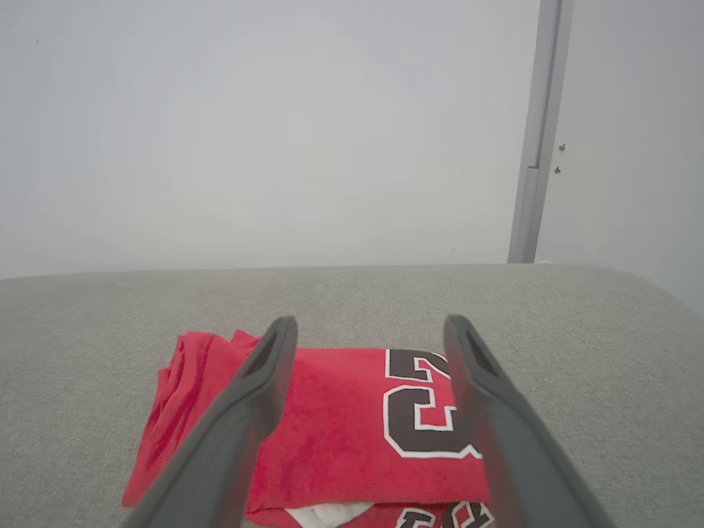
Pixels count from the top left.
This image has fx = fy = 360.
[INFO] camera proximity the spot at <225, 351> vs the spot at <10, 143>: spot at <225, 351>
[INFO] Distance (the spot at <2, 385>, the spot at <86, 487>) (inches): 7
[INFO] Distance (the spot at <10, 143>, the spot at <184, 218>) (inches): 14
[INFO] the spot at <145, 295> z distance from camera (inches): 18
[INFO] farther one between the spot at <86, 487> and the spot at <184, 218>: spot at <184, 218>
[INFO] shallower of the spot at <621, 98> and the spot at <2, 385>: spot at <2, 385>
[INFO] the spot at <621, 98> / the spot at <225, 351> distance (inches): 30
